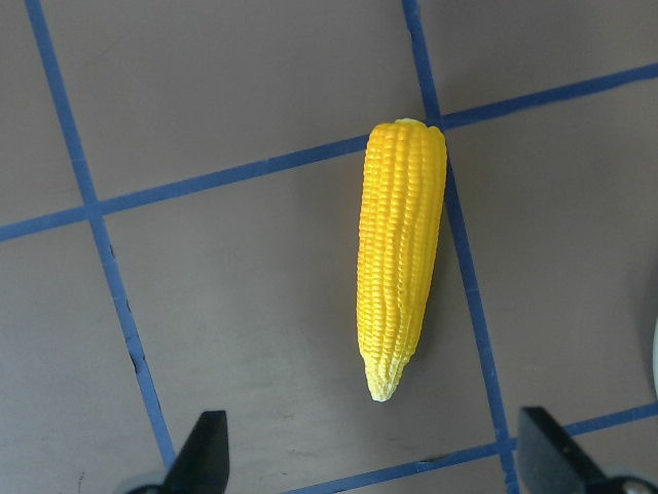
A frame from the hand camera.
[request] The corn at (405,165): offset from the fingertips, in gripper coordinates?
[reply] right by 3.1 centimeters, up by 9.3 centimeters and forward by 12.8 centimeters
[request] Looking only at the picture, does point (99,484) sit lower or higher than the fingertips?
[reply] lower
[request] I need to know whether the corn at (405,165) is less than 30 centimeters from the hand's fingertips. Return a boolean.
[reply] true
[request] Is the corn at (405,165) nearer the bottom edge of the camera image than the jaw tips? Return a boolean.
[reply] false
